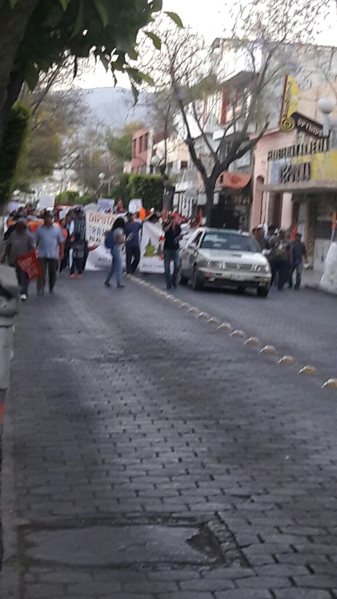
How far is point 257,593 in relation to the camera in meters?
4.54

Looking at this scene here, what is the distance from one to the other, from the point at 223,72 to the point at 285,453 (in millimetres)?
38223

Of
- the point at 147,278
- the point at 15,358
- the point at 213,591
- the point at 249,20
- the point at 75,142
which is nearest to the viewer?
the point at 213,591

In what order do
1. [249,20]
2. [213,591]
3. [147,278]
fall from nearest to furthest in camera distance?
[213,591]
[147,278]
[249,20]

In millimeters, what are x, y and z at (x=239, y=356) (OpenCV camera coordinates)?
(910, 728, 12562)

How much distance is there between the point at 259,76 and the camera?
141 ft

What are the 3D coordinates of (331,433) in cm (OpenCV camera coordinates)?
(134, 111, 812)

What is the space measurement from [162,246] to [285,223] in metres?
16.0

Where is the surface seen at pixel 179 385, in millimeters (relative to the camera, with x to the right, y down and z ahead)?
(115, 895, 10305)

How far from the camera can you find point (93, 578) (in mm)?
4695

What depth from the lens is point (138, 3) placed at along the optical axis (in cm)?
569

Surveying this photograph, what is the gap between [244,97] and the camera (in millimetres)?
43469

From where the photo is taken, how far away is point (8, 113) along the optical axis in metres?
6.68

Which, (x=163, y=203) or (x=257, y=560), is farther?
(x=163, y=203)

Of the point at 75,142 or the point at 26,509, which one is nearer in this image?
the point at 26,509

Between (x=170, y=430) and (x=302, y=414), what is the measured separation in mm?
1451

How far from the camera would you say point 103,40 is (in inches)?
245

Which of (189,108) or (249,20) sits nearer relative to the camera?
(249,20)

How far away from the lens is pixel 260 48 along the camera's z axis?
38.2 meters

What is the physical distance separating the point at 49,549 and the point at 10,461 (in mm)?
1897

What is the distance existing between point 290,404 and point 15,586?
203 inches

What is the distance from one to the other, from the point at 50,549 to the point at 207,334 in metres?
9.81

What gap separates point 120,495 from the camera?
610 cm
